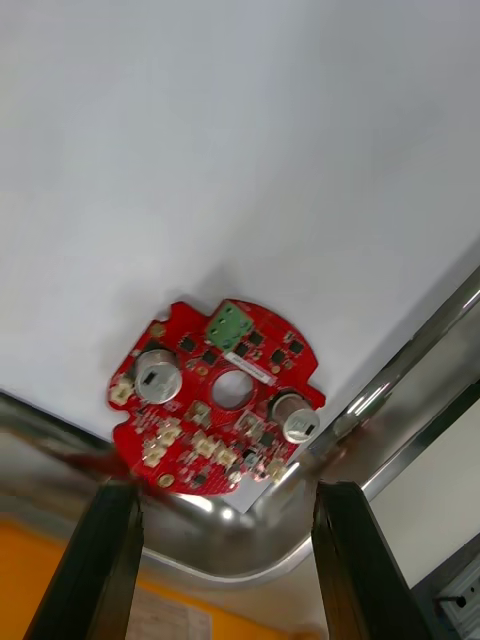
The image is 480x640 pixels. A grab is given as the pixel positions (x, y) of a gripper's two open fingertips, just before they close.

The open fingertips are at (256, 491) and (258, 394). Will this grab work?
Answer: No

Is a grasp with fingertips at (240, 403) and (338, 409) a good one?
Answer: Yes

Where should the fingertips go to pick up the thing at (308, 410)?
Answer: [[255, 439], [324, 383]]

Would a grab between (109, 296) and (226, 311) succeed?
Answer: No

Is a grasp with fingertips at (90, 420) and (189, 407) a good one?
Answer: No

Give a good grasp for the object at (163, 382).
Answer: [[104, 379], [204, 359]]

